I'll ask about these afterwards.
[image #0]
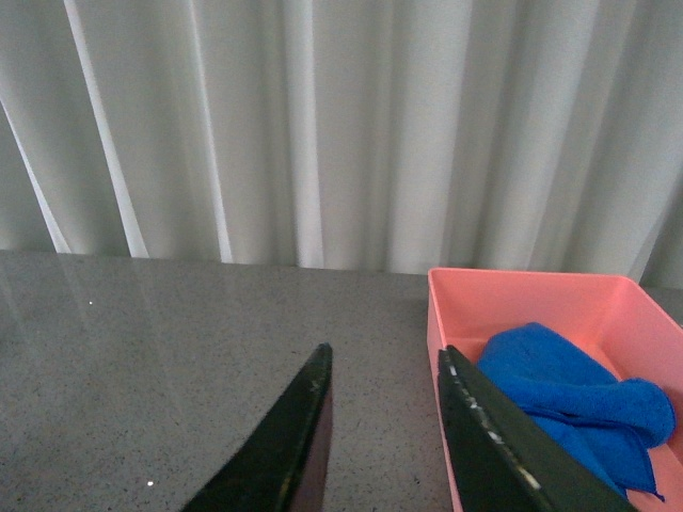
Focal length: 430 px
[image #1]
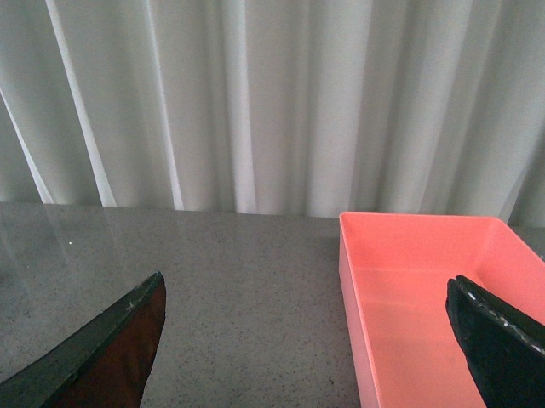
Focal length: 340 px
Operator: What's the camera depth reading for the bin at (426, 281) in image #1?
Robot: 21.0 inches
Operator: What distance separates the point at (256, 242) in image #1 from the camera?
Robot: 24.8 inches
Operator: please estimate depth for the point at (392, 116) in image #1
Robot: 25.4 inches
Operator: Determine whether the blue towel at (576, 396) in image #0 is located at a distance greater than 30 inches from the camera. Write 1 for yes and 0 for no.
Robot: 0
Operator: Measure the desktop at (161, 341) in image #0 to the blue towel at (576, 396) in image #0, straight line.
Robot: 19.1 inches
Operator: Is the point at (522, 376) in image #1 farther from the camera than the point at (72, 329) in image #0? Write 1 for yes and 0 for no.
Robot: 0
